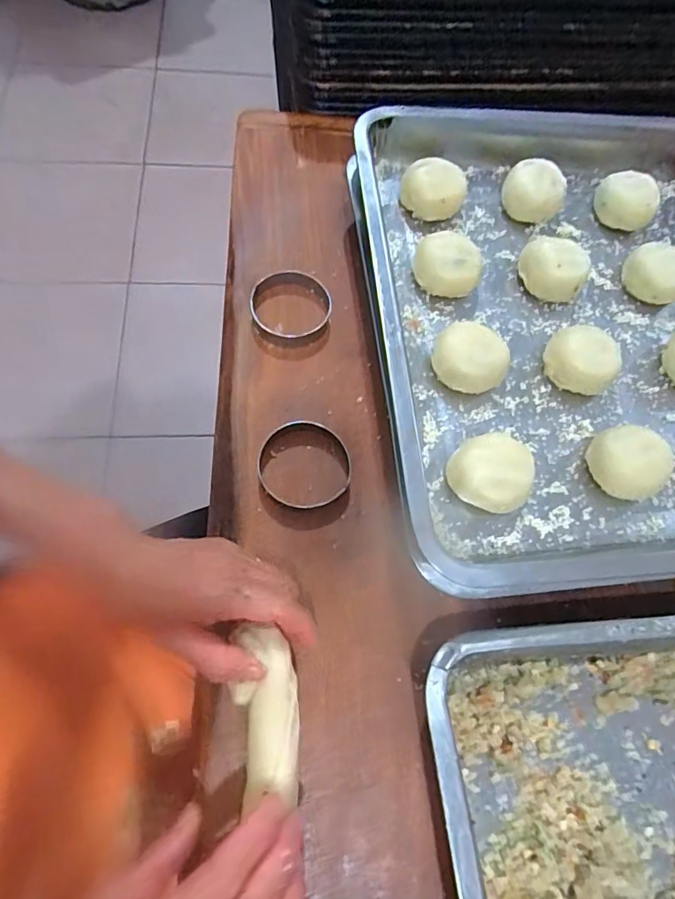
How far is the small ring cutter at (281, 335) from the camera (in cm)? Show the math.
Edges: (248, 306), (332, 306)
Physical size parallel to the image plane ≈ 7.0 cm
Apparent size = 332 − 248 = 84 px
Focal length ≈ 510 px
Depth = focal length × physical size / apparent size = 510 × 7.0 / 84 = 42.5 cm
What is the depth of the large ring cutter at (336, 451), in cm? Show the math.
Edges: (256, 465), (351, 465)
Physical size parallel to the image plane ≈ 7.0 cm
Apparent size = 351 − 256 = 95 px
Depth = focal length × physical size / apparent size = 510 × 7.0 / 95 = 37.6 cm
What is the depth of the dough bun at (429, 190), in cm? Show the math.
Edges: (398, 190), (467, 190)
Physical size parallel to the image plane ≈ 5.8 cm
Apparent size = 467 − 398 = 69 px
Depth = focal length × physical size / apparent size = 510 × 5.8 / 69 = 42.9 cm
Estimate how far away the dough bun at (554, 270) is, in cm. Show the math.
Edges: (517, 268), (590, 268)
Physical size parallel to the image plane ≈ 6.0 cm
Apparent size = 590 − 517 = 73 px
Depth = focal length × physical size / apparent size = 510 × 6.0 / 73 = 41.9 cm
